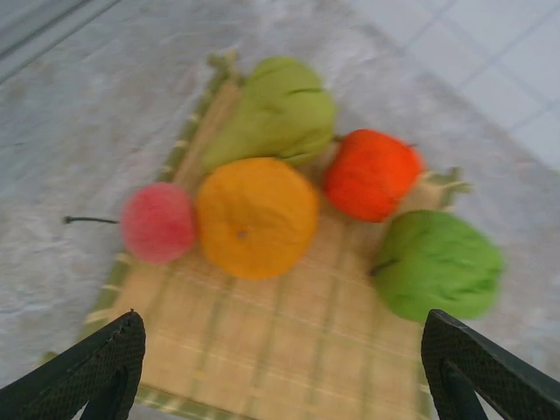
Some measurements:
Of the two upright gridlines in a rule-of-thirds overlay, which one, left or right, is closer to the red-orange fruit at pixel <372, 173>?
right
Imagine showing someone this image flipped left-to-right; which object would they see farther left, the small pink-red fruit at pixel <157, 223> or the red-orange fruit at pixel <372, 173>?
the red-orange fruit
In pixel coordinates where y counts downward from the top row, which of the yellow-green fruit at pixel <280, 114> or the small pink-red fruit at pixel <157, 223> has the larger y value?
the small pink-red fruit
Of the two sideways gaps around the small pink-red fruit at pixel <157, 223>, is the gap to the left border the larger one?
no
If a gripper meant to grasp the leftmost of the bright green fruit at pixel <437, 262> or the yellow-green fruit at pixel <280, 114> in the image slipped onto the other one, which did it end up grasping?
the bright green fruit
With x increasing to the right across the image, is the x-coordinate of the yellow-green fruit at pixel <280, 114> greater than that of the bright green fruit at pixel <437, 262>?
no
